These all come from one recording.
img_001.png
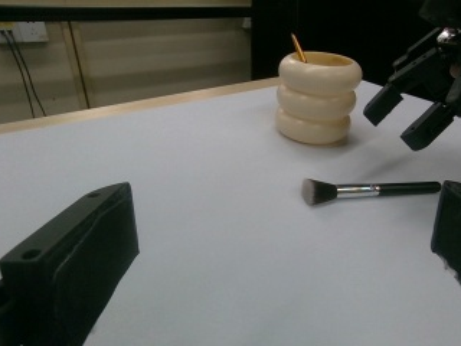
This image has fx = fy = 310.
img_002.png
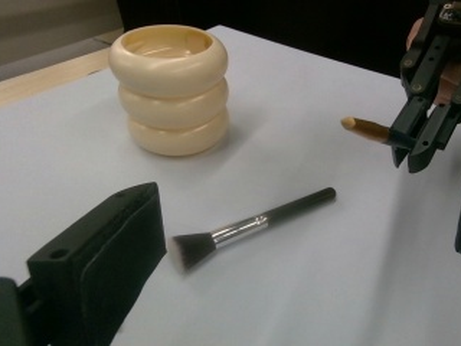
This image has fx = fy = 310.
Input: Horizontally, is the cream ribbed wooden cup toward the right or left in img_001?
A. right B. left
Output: A.
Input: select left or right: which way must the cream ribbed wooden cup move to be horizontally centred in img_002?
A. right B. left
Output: A.
